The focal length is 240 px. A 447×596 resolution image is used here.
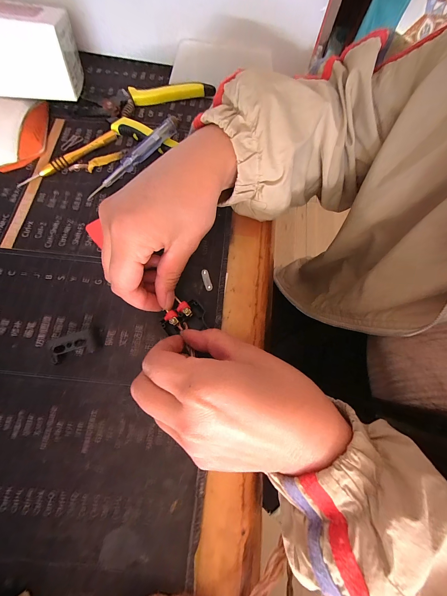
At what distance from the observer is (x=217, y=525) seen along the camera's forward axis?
0.17 meters

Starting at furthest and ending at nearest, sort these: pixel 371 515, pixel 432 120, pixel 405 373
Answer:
pixel 405 373
pixel 432 120
pixel 371 515

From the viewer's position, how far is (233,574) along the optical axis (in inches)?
6.70

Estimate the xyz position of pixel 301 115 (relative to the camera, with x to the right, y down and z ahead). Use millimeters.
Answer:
(60, -139, 183)

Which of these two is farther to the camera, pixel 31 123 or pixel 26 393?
pixel 31 123

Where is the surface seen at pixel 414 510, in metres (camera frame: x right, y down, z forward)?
(0.091, 0.102, 0.114)

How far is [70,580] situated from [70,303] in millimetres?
195

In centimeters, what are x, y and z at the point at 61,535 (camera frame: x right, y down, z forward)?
(-11.3, 16.6, 16.7)

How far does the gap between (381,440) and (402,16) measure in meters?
1.64

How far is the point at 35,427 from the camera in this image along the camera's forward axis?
18.5 centimetres

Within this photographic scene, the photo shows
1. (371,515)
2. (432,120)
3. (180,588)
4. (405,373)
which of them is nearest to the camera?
(371,515)

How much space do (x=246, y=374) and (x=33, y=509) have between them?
185 mm

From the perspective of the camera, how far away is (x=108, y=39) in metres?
0.29

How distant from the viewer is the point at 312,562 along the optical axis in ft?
0.43

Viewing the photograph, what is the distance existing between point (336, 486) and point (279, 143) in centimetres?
22.1

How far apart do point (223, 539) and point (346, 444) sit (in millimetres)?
121

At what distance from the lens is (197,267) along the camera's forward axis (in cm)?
23.2

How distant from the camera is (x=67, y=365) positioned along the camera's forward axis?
0.654ft

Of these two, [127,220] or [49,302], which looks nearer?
[127,220]

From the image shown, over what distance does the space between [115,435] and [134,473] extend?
0.03 meters

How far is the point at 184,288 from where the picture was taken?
22.6cm

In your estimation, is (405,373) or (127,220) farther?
(405,373)

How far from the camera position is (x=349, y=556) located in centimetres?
11.8
